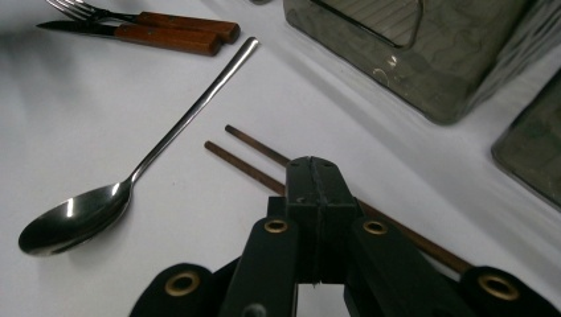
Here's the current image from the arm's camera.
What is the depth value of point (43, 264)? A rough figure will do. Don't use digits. fifteen centimetres
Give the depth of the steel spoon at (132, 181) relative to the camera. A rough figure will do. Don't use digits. sixteen centimetres
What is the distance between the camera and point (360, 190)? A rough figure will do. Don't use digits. fourteen centimetres
